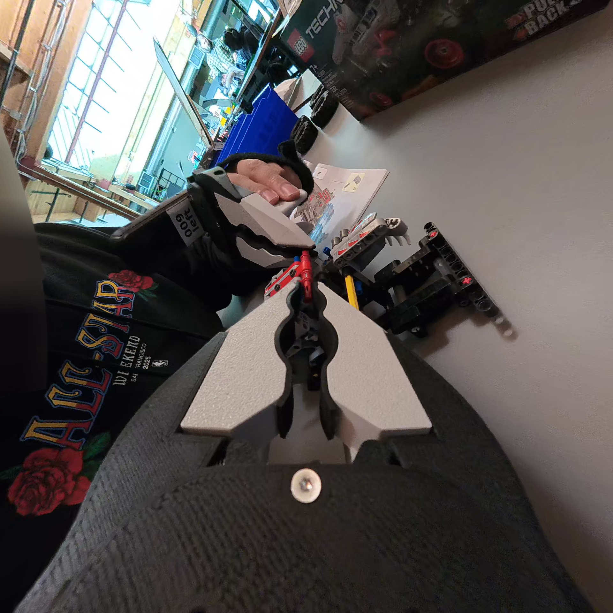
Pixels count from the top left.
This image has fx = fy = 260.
[request] Please compare the point at (231, 178) and the point at (94, 129) and say which is nearer to the camera.
(A) the point at (94, 129)
(B) the point at (231, 178)
[reply] (B)
[request] How far apart, point to point, are the point at (461, 40) and the point at (501, 420)?
(A) 163mm
(B) 291mm
[reply] (B)
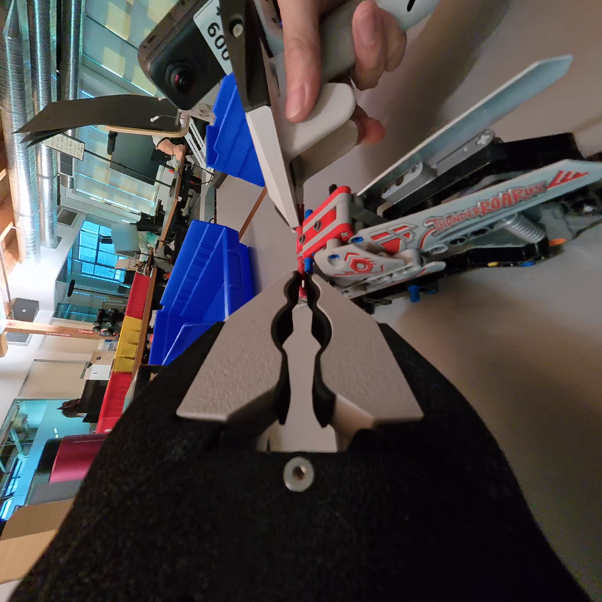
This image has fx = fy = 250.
[request] Please compare the point at (128, 408) and the point at (462, 147) and say which is nearer to the camera.
(A) the point at (462, 147)
(B) the point at (128, 408)
[reply] (B)
[request] How far apart, point to point, are the point at (235, 406) and the point at (59, 16)?
(A) 8086mm
(B) 17407mm
(C) 80674mm
(D) 37474mm
[reply] (A)
